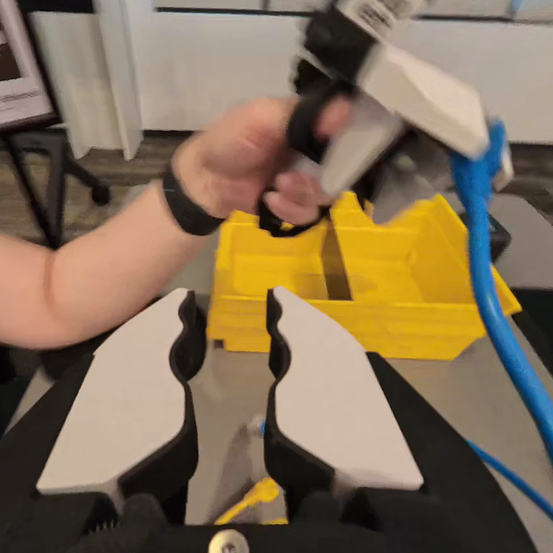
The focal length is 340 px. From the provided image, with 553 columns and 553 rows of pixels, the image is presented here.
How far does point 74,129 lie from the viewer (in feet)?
7.614

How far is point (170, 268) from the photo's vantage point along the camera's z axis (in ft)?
0.996

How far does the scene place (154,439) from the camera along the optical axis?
6.5 cm

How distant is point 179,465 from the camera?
66 millimetres

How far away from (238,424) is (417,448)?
29.0 cm

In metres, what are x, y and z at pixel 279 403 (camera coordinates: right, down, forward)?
(0.000, 0.030, 0.077)

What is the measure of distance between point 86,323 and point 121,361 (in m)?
0.283

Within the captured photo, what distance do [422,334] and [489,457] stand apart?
122 millimetres

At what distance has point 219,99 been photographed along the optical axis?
8.650ft

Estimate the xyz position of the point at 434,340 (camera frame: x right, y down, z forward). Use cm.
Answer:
(16.4, 7.3, 38.7)

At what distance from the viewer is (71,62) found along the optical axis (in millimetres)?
2188

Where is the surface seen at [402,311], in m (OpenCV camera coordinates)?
(0.115, 0.037, 0.342)

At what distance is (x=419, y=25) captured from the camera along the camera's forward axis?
251.5cm

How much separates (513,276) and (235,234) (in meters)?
0.410

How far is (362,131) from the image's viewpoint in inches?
6.31

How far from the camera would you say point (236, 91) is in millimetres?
2614

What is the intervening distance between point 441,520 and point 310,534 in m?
0.024
